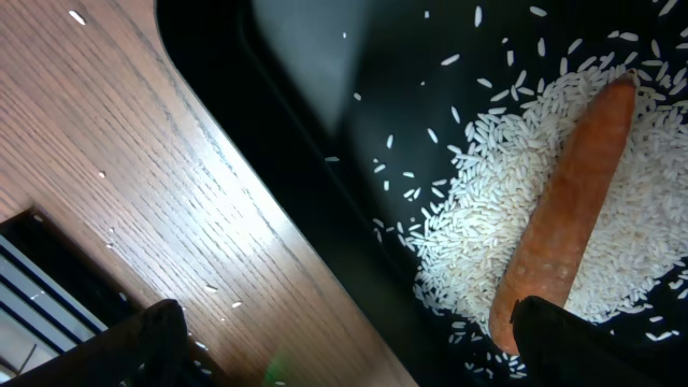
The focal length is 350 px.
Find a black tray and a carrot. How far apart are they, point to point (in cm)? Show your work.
Black tray: at (273, 70), depth ≈ 14.6 cm
Carrot: at (548, 256), depth ≈ 14.3 cm
Offset in the image plane ≈ 13.8 cm
Depth offset = 14.6 - 14.3 = 0.3 cm
Straight-line distance = sqrt(offset in the image plane^2 + depth offset^2) = sqrt(13.8^2 + 0.3^2) = 13.8 cm
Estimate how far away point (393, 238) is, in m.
0.174
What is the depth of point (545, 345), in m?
0.079
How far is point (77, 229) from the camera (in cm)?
19.9
